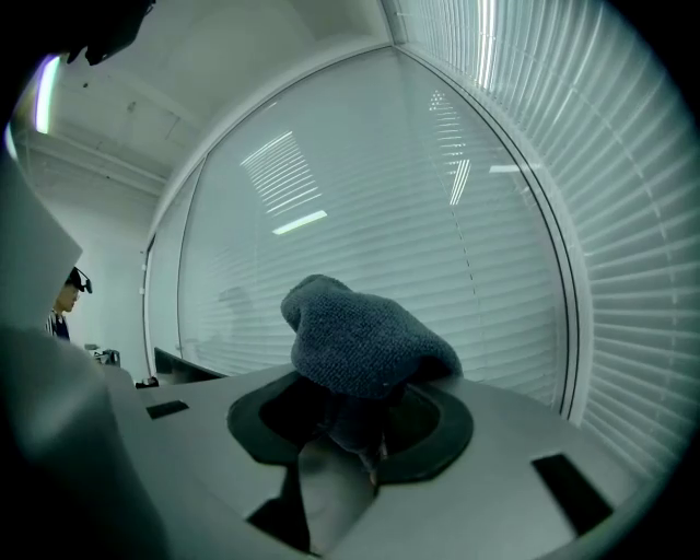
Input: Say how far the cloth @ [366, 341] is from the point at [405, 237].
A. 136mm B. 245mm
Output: B
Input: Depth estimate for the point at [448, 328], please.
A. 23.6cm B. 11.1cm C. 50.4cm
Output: A
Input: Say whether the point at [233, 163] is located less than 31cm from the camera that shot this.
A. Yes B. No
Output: B
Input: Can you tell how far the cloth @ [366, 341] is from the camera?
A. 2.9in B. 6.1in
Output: A
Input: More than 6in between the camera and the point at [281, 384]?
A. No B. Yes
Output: A
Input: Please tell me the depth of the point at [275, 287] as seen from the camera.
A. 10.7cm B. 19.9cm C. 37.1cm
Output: C
